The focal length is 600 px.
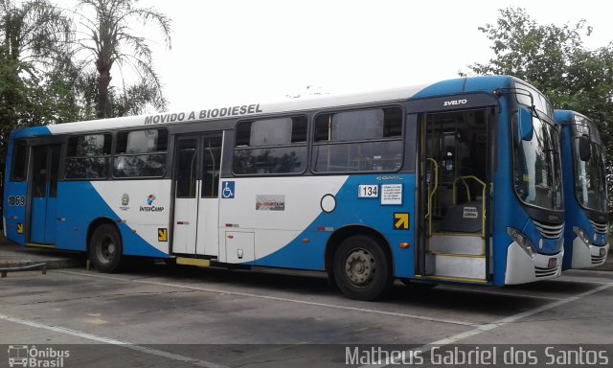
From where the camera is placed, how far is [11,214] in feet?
48.8

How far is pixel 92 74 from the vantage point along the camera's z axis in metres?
20.8

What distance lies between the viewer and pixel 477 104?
27.6 ft

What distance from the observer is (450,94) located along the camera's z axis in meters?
8.66

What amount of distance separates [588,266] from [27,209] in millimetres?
12527

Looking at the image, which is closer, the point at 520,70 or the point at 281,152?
the point at 281,152

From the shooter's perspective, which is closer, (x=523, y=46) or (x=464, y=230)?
(x=464, y=230)

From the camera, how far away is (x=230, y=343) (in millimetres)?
6578

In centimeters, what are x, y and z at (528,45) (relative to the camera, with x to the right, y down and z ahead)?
(681, -425, 1839)

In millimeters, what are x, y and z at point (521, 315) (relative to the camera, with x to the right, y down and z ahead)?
(3029, 1855, 8438)

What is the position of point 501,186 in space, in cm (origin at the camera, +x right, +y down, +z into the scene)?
(264, 3, 812)

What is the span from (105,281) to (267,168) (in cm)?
424

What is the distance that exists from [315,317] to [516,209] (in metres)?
3.08

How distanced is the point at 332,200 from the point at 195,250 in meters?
3.29

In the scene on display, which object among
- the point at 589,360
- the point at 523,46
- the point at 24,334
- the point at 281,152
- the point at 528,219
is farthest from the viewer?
the point at 523,46

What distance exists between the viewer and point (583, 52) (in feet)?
59.7

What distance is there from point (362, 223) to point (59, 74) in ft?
48.5

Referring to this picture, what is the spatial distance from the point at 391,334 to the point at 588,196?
6.71 metres

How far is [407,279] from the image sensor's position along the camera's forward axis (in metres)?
9.39

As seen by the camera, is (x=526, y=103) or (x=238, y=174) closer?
(x=526, y=103)

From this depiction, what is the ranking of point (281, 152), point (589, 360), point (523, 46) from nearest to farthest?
point (589, 360), point (281, 152), point (523, 46)

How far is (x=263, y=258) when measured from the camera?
34.4ft

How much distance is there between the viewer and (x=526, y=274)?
8.06 m
